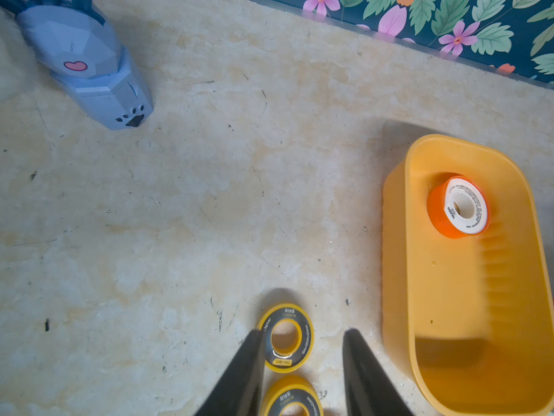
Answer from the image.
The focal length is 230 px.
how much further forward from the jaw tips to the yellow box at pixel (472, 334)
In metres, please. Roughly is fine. About 0.12 m.
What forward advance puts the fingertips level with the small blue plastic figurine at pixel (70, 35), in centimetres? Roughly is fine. About 14 cm.
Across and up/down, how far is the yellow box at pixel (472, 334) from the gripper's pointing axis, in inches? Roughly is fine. Right by 7 in; down by 6 in.
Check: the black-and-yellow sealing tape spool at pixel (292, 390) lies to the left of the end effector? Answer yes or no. Yes.
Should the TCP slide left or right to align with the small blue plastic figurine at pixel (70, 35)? Left.
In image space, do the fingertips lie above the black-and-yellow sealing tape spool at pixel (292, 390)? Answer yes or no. Yes.
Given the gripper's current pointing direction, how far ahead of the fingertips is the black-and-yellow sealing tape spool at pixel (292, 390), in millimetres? About 52 mm.
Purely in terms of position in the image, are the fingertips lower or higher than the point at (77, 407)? Higher.
